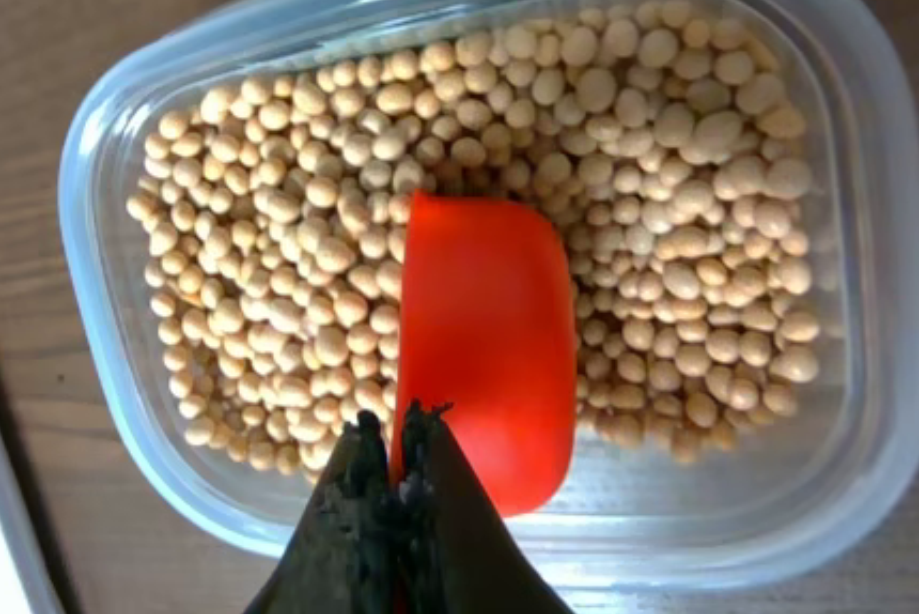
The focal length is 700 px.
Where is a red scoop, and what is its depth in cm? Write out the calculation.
Position in the image: (488, 313)
Opposite edges: (400, 351), (573, 361)
Size in pixels = sqrt((573 - 400)**2 + (361 - 351)**2) = 173 px
Real size ~ 3.0 cm
Distance from the camera = focal length * real size / size in pixels = 700 * 3.0 / 173 = 12.1 cm
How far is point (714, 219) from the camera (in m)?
0.132
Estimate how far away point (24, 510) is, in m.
0.286
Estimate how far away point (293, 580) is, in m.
0.060
